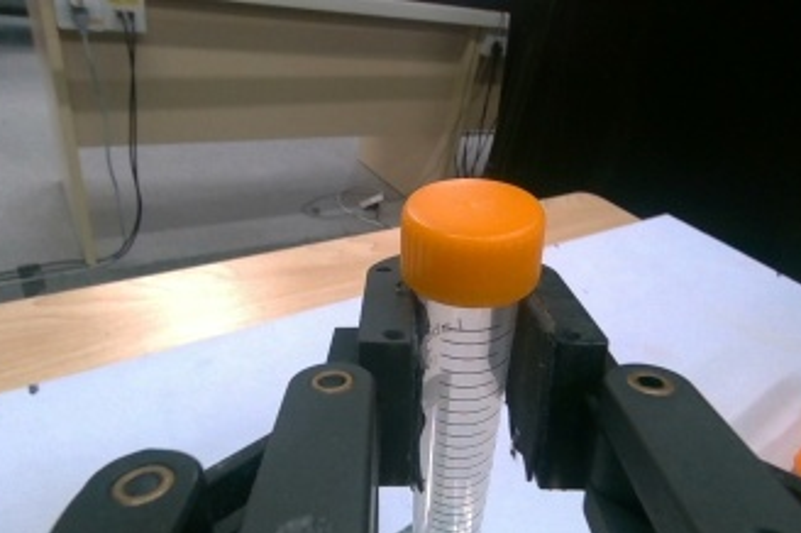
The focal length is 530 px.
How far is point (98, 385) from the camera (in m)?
0.264
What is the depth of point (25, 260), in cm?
141.6
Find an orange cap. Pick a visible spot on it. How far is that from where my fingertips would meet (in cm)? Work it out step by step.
Where the fingertips would meet: at (449, 303), depth: about 11.2 cm
Orange cap: at (472, 226), depth: about 8.5 cm
Forward = object depth - fingertip depth = 8.5 - 11.2 = -2.7 cm
Right of the fingertips: about 0.1 cm
Down from the fingertips: about -1.3 cm
Straight-line distance = sqrt(forward^2 + right^2 + down^2) = sqrt((-2.7)^2 + 0.1^2 + (-1.3)^2) = 3.0 cm
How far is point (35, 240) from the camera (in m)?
1.491
